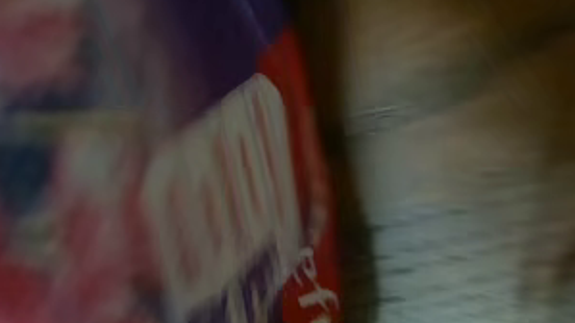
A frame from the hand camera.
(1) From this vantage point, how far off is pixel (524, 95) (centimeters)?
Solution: Pixel (524, 95) sits about 10.0 centimeters away.
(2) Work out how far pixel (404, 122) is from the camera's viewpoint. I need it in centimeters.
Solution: Close to 10.4 centimeters.
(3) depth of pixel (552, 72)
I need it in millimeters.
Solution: 99 millimeters from the camera.
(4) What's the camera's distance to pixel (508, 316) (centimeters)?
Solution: 11.5 centimeters.
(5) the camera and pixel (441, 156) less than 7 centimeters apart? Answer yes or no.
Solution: No.
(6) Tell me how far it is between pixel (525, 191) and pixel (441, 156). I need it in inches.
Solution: The distance is about 0.6 inches.
